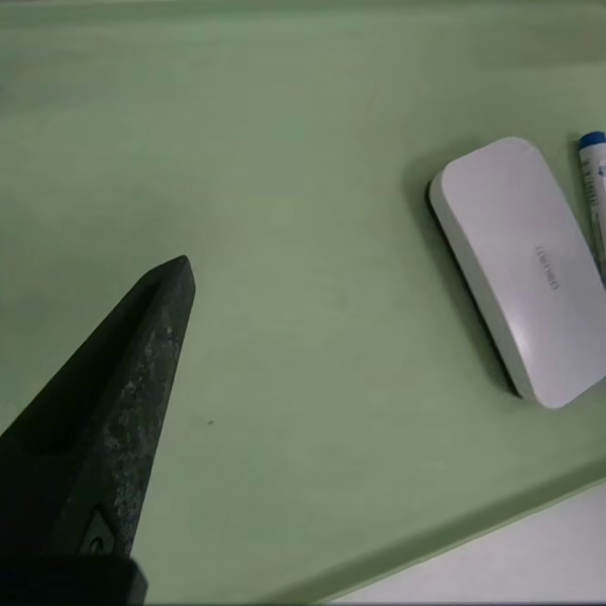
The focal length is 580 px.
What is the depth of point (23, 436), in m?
0.077
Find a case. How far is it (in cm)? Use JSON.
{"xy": [524, 270], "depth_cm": 27.1}
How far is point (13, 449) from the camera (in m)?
0.074
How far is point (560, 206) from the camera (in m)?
0.284
